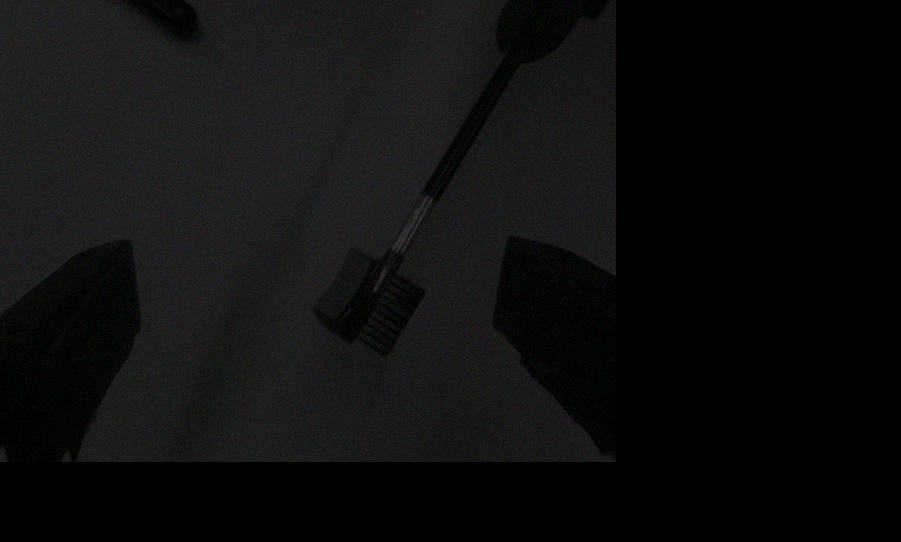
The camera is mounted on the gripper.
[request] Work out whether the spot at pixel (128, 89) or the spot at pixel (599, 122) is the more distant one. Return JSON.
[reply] {"answer": "spot at pixel (599, 122)"}
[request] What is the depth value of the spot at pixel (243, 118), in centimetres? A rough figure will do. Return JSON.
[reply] {"answer_cm": 20}
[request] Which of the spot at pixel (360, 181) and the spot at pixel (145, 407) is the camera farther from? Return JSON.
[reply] {"answer": "spot at pixel (360, 181)"}
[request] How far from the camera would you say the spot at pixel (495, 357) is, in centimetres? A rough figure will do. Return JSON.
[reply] {"answer_cm": 18}
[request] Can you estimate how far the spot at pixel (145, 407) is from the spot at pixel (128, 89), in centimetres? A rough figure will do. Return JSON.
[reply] {"answer_cm": 14}
